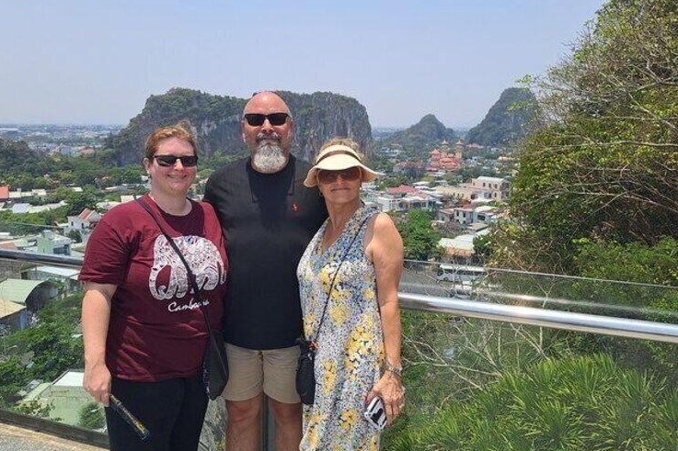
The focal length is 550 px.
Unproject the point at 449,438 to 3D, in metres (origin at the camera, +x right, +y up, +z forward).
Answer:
(0.38, -0.74, 1.91)

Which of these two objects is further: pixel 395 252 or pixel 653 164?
pixel 653 164

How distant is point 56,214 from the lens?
68.3 feet

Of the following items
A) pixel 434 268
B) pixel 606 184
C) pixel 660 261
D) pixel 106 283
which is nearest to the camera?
pixel 106 283

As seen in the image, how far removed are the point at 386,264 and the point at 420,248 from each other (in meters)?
27.9

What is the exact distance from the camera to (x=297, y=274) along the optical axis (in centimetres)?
177

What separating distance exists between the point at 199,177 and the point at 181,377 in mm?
666

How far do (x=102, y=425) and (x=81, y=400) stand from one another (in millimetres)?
167

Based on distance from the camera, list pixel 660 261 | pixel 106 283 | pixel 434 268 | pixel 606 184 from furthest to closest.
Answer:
pixel 606 184
pixel 660 261
pixel 434 268
pixel 106 283

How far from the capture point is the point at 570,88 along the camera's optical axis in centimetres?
1584

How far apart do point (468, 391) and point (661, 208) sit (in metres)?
15.1

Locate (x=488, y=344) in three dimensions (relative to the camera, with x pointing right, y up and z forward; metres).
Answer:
(0.50, -0.40, 1.84)

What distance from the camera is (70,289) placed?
101 inches

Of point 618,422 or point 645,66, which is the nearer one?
point 618,422

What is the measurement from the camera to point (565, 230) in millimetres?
15802

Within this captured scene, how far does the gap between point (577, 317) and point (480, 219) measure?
5456cm

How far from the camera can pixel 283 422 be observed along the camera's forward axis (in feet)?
6.46

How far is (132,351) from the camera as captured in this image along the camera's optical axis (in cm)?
165

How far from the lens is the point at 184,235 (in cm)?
172

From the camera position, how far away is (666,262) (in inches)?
470

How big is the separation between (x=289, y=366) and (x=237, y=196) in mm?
606

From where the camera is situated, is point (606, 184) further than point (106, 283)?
Yes

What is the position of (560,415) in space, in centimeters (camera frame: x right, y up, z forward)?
(70, -60, 173)
